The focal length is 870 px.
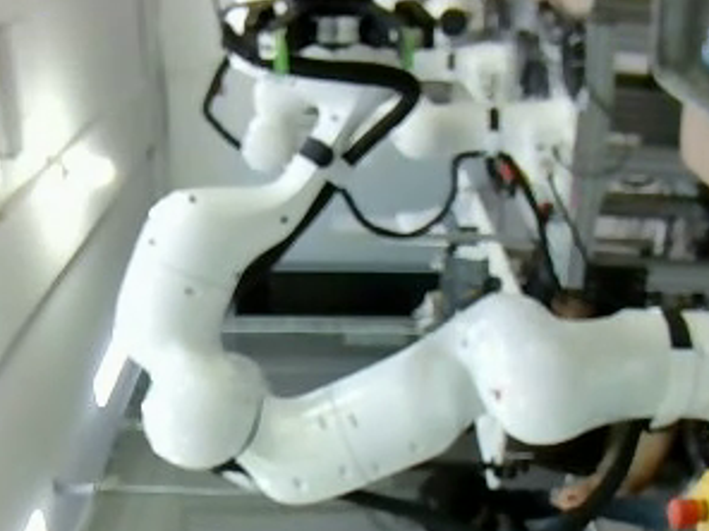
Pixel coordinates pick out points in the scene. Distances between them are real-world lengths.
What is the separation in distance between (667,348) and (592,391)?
0.095 metres

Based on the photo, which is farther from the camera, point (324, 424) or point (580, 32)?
point (580, 32)

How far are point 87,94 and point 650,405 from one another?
13.210ft

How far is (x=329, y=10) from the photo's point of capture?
731mm

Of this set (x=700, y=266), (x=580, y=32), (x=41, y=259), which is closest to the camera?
(x=580, y=32)

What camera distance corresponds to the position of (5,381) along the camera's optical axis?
3.312 meters

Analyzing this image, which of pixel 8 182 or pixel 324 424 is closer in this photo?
pixel 324 424

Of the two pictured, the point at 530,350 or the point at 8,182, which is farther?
the point at 8,182

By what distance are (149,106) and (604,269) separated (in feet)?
13.498

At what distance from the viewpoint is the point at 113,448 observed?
4.533 meters

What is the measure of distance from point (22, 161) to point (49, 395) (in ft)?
3.526

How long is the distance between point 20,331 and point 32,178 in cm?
68.8

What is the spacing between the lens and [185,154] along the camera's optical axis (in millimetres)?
5878

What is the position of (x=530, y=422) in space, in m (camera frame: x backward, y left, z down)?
(-0.816, -0.169, 0.146)

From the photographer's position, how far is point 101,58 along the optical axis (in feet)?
15.126

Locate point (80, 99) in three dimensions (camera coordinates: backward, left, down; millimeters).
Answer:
(-4253, 1363, -868)

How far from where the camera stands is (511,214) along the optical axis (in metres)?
2.444

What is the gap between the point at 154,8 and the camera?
18.640ft

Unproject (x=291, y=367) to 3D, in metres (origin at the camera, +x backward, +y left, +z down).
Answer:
(-5.107, 0.370, 0.593)

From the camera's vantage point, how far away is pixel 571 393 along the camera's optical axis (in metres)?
0.808

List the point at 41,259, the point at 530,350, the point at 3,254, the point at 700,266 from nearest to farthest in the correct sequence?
the point at 530,350, the point at 700,266, the point at 3,254, the point at 41,259

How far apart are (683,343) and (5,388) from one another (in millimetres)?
3038

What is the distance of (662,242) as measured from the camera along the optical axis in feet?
7.642
